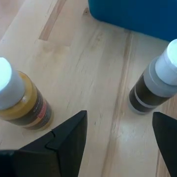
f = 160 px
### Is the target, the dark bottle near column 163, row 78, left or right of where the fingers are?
Right

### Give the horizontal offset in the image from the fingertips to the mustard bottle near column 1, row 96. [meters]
Left 0.07 meters

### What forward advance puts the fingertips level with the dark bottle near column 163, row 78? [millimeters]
12 millimeters

